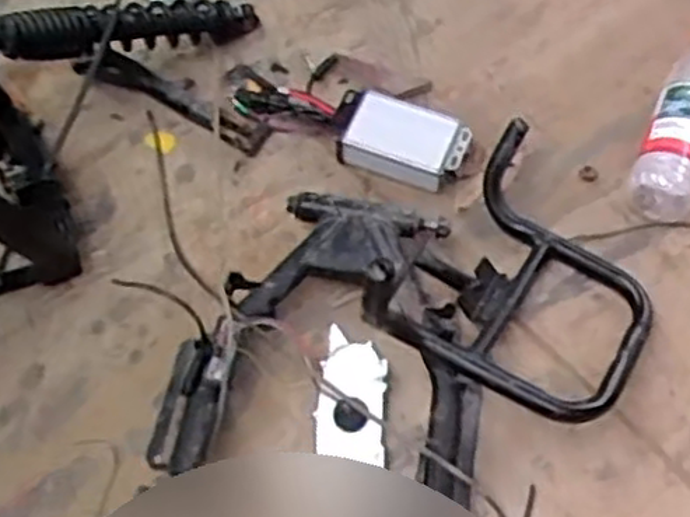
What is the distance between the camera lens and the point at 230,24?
0.947m

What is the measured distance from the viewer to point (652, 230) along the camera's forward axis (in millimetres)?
851

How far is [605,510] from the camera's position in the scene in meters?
0.734

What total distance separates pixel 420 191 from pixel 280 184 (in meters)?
0.137

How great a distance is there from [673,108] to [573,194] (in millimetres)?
121

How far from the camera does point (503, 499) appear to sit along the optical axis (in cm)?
73.7

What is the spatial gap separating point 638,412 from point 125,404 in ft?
1.431

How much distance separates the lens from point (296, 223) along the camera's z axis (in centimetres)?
85.2

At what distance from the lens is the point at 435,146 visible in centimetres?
85.6

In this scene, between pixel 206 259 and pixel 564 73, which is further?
pixel 564 73

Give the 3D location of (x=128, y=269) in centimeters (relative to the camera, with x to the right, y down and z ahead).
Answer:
(-19.8, 1.0, 84.4)

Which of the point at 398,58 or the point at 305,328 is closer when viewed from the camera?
the point at 305,328

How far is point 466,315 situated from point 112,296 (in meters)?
0.315

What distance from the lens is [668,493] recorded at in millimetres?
740

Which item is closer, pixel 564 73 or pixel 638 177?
pixel 638 177

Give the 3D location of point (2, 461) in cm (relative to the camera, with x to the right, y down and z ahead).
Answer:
(-28.6, 16.9, 77.8)

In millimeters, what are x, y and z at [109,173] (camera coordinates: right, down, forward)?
(-234, -85, 918)

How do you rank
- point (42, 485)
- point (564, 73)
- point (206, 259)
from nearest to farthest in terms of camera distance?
point (42, 485) → point (206, 259) → point (564, 73)

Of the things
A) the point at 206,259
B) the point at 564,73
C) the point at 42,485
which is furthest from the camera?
the point at 564,73

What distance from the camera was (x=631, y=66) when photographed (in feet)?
3.063

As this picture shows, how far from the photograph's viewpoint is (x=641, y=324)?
0.783 m

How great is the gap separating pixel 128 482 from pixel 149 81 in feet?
1.322

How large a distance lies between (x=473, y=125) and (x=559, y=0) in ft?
0.670
